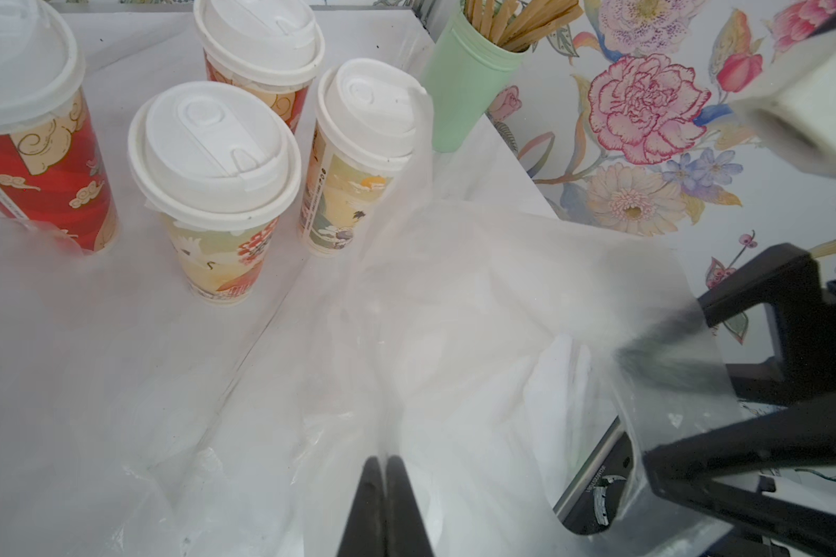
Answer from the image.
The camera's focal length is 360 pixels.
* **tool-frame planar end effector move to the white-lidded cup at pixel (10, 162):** 20.5cm left, 5.4cm up
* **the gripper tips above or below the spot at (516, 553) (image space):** above
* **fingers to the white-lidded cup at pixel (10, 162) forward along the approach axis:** 13.7cm
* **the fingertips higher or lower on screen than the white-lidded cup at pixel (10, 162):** lower
